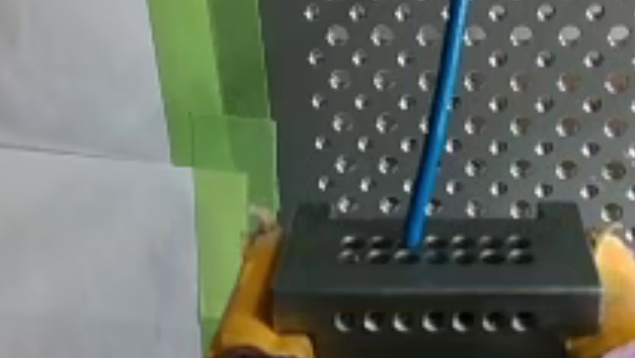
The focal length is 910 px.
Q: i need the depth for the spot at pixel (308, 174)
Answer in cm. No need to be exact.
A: 42
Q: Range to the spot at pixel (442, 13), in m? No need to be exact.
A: 0.38
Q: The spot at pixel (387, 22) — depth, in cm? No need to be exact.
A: 39
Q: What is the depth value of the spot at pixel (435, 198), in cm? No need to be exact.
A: 41
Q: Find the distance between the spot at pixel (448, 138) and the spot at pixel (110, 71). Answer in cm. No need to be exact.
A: 16
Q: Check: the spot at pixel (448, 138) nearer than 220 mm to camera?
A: Nope.
